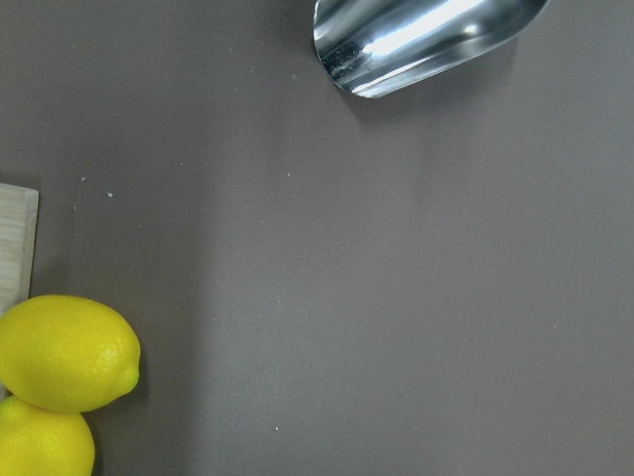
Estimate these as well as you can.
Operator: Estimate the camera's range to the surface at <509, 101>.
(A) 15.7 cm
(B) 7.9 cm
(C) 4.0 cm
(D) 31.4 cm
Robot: (D) 31.4 cm
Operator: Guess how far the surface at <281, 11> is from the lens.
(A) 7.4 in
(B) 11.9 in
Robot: (B) 11.9 in
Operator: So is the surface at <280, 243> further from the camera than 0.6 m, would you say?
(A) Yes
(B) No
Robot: (B) No
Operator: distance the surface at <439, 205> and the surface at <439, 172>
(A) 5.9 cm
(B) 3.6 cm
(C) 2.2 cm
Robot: (C) 2.2 cm
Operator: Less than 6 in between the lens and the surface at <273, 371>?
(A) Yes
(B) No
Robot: (B) No
